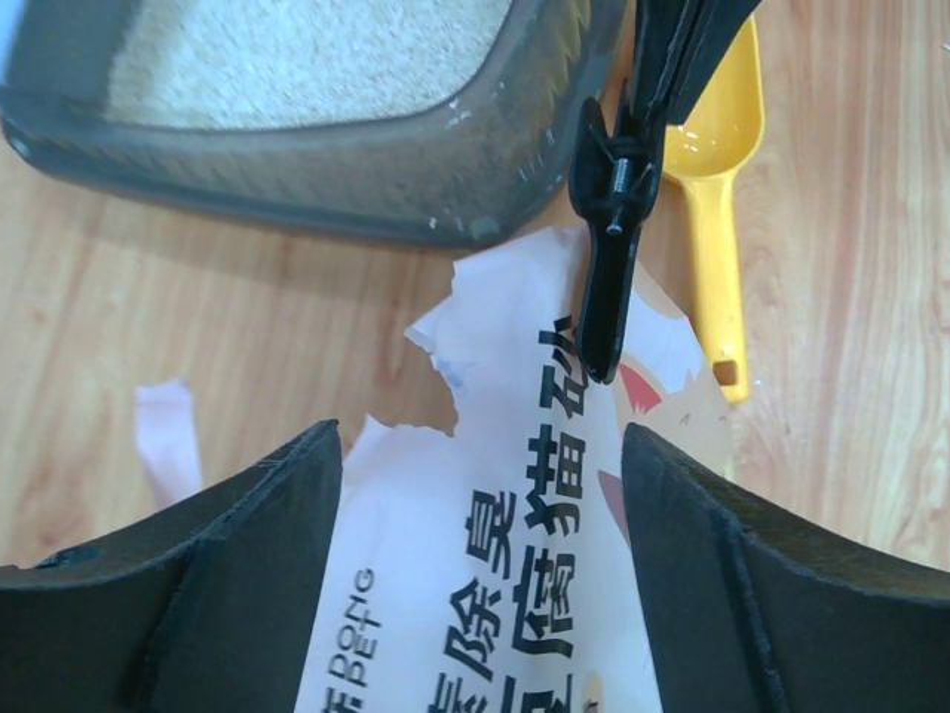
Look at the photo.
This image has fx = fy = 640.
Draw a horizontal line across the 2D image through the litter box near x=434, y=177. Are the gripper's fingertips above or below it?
In the 2D image, the gripper's fingertips are below the litter box near x=434, y=177.

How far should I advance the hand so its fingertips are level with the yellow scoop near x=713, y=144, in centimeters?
It's 21.3 cm.

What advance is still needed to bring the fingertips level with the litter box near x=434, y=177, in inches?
Around 6.4 in forward.

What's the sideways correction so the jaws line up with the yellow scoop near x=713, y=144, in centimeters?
From here, 11.7 cm to the right.

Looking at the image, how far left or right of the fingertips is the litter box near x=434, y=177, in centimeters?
Roughly 2.3 cm to the left for the litter box near x=434, y=177.

